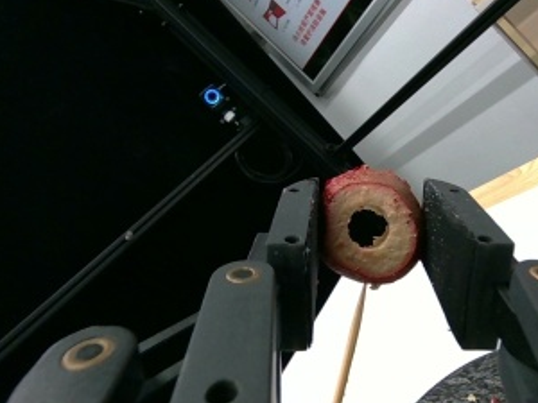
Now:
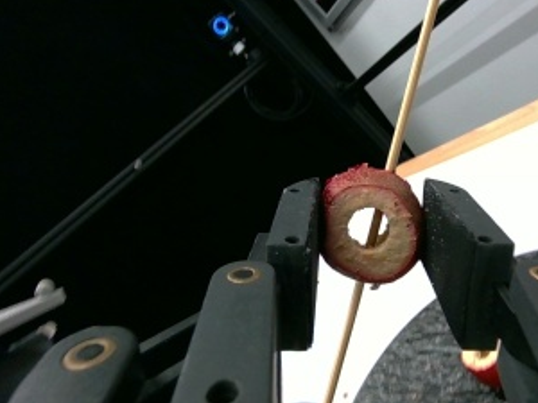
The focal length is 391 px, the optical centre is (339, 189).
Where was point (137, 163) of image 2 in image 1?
[127, 234]
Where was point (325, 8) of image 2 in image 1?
[311, 75]
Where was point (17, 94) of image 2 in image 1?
[9, 171]
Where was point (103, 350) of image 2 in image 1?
on the gripper
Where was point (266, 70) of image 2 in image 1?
[256, 136]
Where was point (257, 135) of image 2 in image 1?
[248, 199]
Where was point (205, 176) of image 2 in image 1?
[196, 243]
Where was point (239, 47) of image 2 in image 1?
[230, 115]
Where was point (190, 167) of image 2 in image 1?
[182, 235]
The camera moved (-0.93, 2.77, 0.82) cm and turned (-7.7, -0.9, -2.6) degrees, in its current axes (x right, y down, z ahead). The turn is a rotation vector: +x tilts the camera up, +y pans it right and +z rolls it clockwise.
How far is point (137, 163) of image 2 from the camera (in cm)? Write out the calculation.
Same point in image 1: (127, 234)
Lens distortion: small
Without the rotation = (127, 234) rotated by (7.7, 0.9, 2.6) degrees = (135, 172)
Shift in y = 172 - 163 = 9 px, too small to triangulate
Depth by eye ≈ 119.6 cm
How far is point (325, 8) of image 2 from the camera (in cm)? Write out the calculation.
Same point in image 1: (311, 75)
Lens distortion: small
Without the rotation = (311, 75) rotated by (7.7, 0.9, 2.6) degrees = (323, 14)
Shift in y = 14 - 8 = 6 px, too small to triangulate
Depth by eye ≈ 165.1 cm
